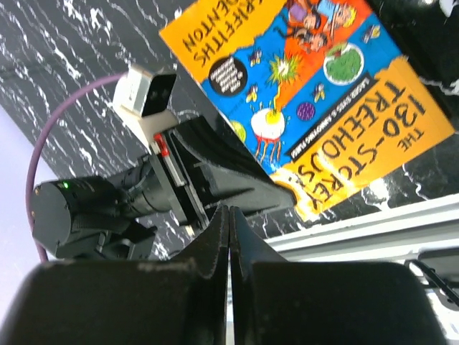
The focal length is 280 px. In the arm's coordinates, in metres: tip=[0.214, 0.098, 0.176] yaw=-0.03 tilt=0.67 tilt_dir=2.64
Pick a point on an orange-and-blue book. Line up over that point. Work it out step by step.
Orange-and-blue book: at (310, 79)
Where the gripper would land: (308, 137)
Error right in the image ~ -0.009 m
Error up in the image ~ 0.042 m
Image right, in the arm's axes = (cos(yaw), sin(yaw)) = (cos(-0.03), sin(-0.03)) = (1.000, -0.030)
Image up, in the arm's axes = (-sin(yaw), cos(yaw)) = (0.030, 1.000)
Move = error right * image right + error up * image up = -0.009 * (1.000, -0.030) + 0.042 * (0.030, 1.000) = (-0.008, 0.042) m
Goal = tip + move = (0.214, 0.098) + (-0.008, 0.042) = (0.206, 0.140) m
Distance to move = sqrt((-0.008)**2 + 0.042**2) = 0.043 m
Lined up before the move (within 0.02 m)? 0.043 >= 0.02, so no
